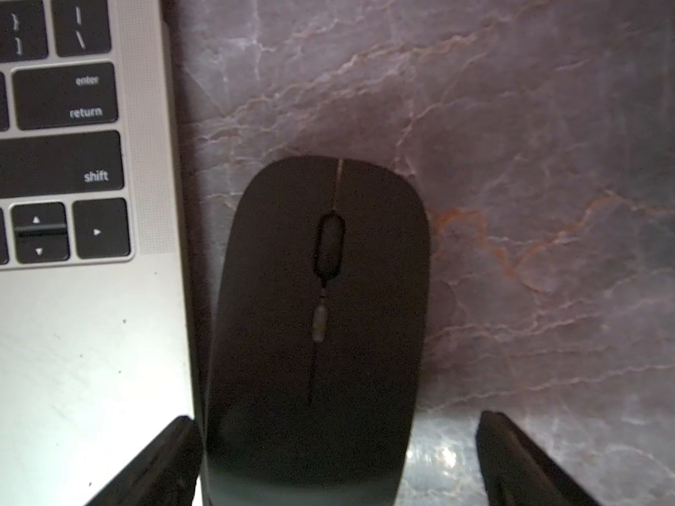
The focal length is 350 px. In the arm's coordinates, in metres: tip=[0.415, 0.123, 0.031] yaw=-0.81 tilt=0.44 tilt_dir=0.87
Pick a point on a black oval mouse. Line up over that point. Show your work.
Black oval mouse: at (318, 337)
Going straight down, the gripper lands at: (337, 436)
Offset right in the picture ~ -0.006 m
Offset up in the picture ~ 0.026 m
Picture right, in the arm's axes = (cos(yaw), sin(yaw)) = (cos(-0.81), sin(-0.81)) = (0.689, -0.724)
Picture up, in the arm's axes = (-sin(yaw), cos(yaw)) = (0.724, 0.689)
Move = offset right * picture right + offset up * picture up = -0.006 * (0.689, -0.724) + 0.026 * (0.724, 0.689) = (0.015, 0.022) m
New position = tip + move = (0.415, 0.123) + (0.015, 0.022) = (0.430, 0.145) m
Length of the move = sqrt(0.015**2 + 0.022**2) = 0.027 m
Lined up before the move (within 0.02 m)? 0.027 >= 0.02, so no
